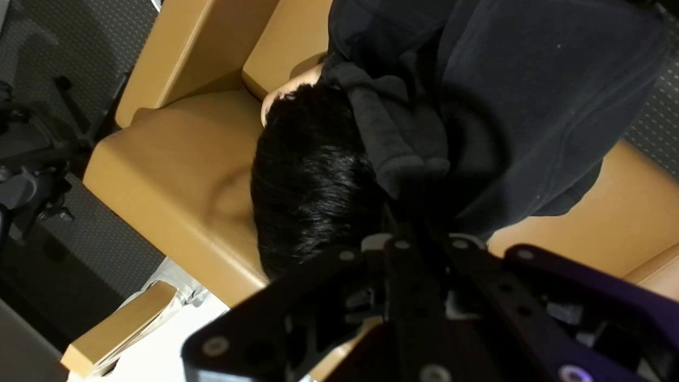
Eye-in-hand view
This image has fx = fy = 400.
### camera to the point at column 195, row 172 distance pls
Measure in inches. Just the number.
34.5

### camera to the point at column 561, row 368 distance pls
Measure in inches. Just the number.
2.8

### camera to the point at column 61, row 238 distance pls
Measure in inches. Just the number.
84.9

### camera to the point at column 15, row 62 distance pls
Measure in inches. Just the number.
73.1

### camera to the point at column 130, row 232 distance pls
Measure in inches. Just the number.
78.9

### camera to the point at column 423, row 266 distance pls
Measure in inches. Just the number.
4.5

